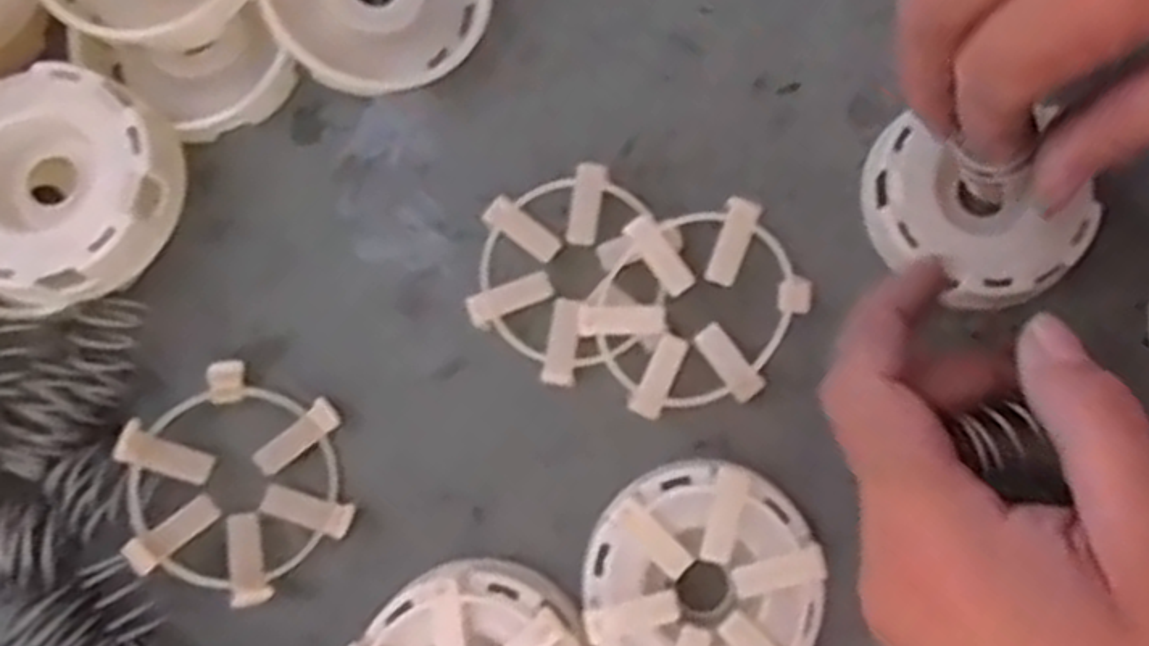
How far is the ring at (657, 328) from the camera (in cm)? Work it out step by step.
Endpoints: (582, 308), (810, 308)
Real size ≈ 6.5 cm
Size in the image = 810 - 582 = 228 px
Focal length ≈ 1120 px
Depth = focal length · real size / size in the image = 1120 · 6.5 / 228 = 31.9 cm
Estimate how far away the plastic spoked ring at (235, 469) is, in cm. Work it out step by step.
Endpoints: (235, 360), (235, 608)
Real size ≈ 7.0 cm
Size in the image = 608 - 360 = 248 px
Depth = focal length · real size / size in the image = 1120 · 7.0 / 248 = 31.6 cm
